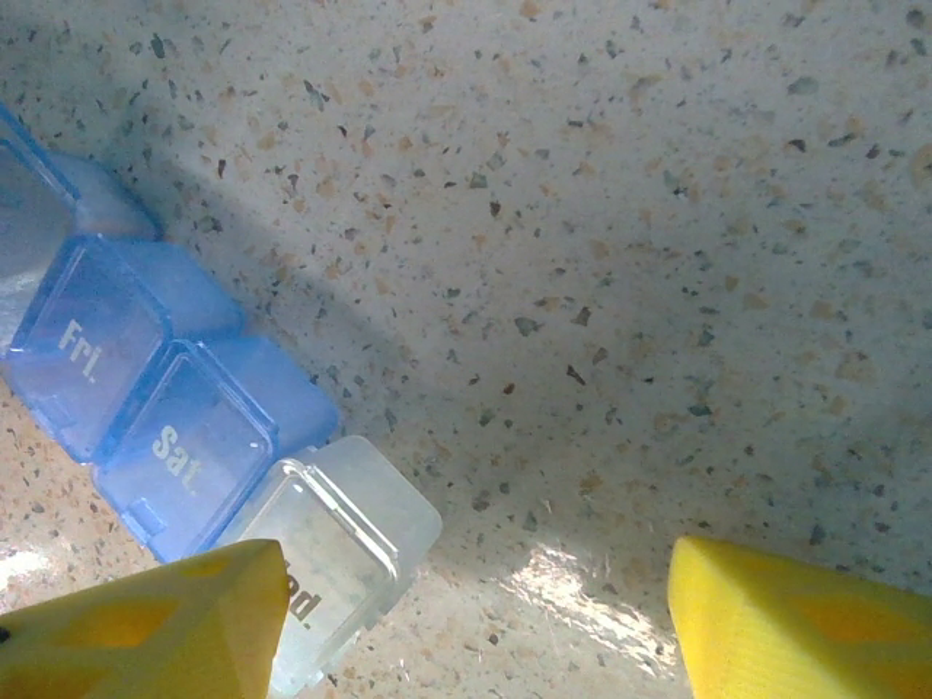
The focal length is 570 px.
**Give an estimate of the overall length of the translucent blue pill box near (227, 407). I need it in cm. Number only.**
4.3

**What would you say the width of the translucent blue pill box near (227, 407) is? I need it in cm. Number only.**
2.6

